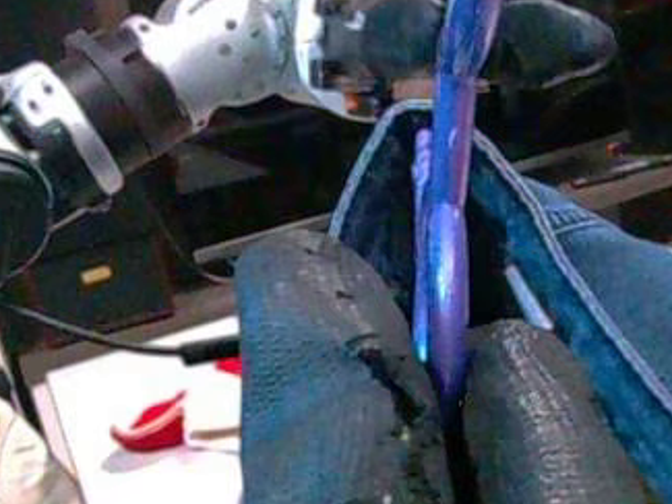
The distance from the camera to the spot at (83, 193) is 35.2 centimeters.
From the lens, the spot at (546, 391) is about 6.9 centimeters away.
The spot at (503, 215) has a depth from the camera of 11.9 centimeters.
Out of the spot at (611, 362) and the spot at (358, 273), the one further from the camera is the spot at (611, 362).
